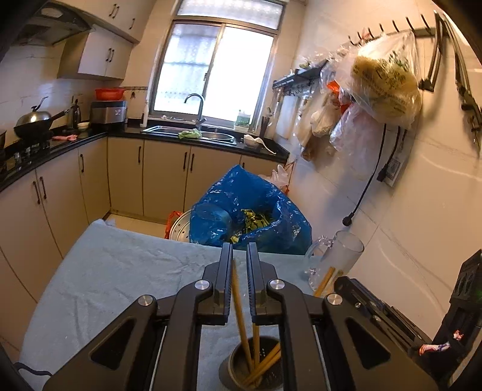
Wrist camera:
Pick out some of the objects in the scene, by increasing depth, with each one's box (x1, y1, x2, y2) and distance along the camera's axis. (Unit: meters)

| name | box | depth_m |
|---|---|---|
| clear glass mug | [305, 231, 364, 297] | 0.339 |
| clear plastic bag | [330, 103, 383, 180] | 0.498 |
| blue plastic bag | [189, 165, 312, 255] | 0.678 |
| clear plastic bag | [295, 46, 329, 69] | 0.678 |
| clear plastic bag | [310, 92, 341, 137] | 0.717 |
| clear plastic bag | [293, 91, 314, 146] | 0.905 |
| clear plastic bag | [259, 164, 289, 191] | 1.134 |
| green cloth | [178, 128, 202, 139] | 1.274 |
| stainless steel sink | [142, 125, 236, 145] | 1.409 |
| metal faucet | [184, 93, 206, 131] | 1.567 |

